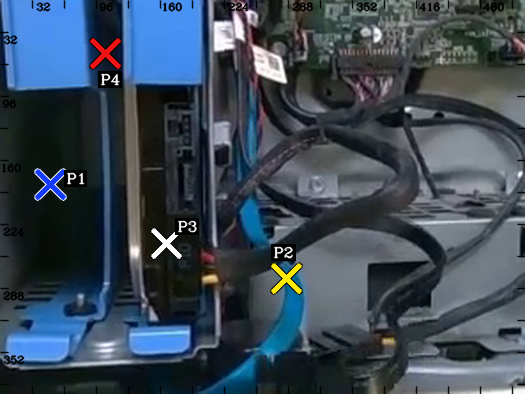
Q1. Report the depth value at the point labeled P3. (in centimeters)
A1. 19.3 centimetres.

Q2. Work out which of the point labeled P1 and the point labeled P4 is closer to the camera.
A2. The point labeled P4.

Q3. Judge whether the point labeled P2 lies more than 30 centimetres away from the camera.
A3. No.

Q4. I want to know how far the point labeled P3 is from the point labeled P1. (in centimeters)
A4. 11.9 centimetres.

